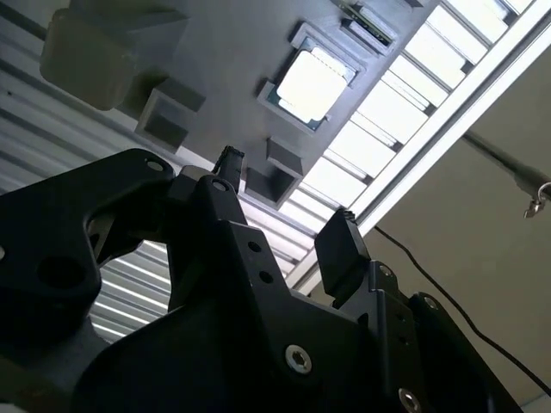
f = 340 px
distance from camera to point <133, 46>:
134 mm
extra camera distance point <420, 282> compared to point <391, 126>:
1179 mm
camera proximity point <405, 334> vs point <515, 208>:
point <405, 334>
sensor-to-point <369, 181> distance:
321 mm
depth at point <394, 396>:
66 mm
